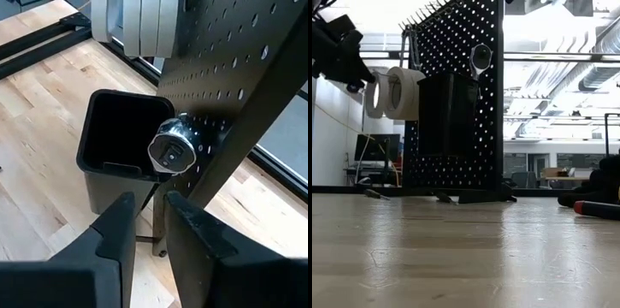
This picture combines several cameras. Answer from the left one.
what's the forward distance to the black bin at (123, 146) from the fingertips along the approach axis
(in cm) Leave out the unit.
Answer: 25.0
Is the black bin at (123, 146) right of the gripper or left of it?
Answer: left
